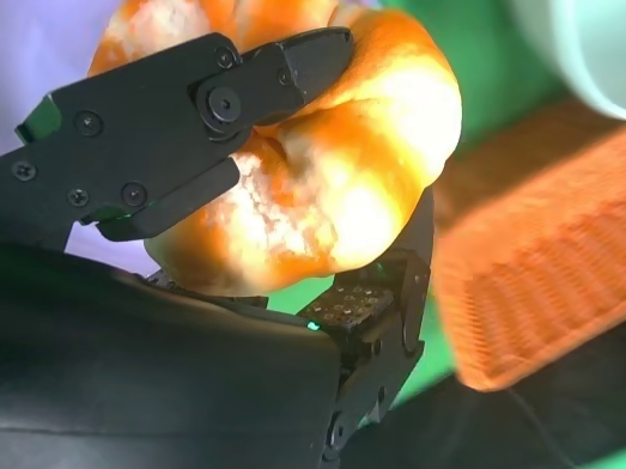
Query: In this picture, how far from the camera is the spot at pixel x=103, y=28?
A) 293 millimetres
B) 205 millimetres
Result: B
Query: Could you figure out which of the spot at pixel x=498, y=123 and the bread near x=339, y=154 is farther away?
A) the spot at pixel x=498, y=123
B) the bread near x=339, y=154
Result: A
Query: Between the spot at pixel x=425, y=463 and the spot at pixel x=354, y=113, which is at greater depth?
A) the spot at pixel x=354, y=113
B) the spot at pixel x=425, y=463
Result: B
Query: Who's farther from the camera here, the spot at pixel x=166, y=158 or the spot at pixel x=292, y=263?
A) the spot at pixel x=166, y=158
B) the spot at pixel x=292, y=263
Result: B
